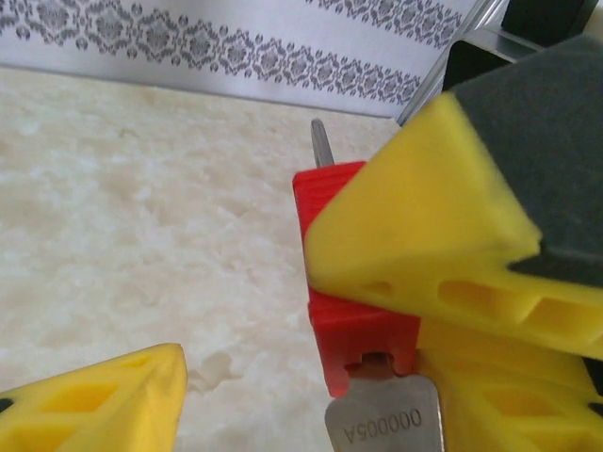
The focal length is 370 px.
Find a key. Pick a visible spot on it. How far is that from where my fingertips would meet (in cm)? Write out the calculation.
Where the fingertips would meet: at (298, 364), depth ≈ 9.4 cm
Key: at (388, 413), depth ≈ 7.2 cm
Forward = object depth - fingertip depth = 7.2 - 9.4 = -2.2 cm
Right of the fingertips ≈ 1.8 cm
Down from the fingertips ≈ 0.2 cm
Distance = √(forward² + right² + down²) = √((-2.2)² + 1.8² + 0.2²) = 2.8 cm
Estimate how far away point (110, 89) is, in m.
0.49
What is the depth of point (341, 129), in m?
0.70
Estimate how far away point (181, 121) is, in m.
0.51
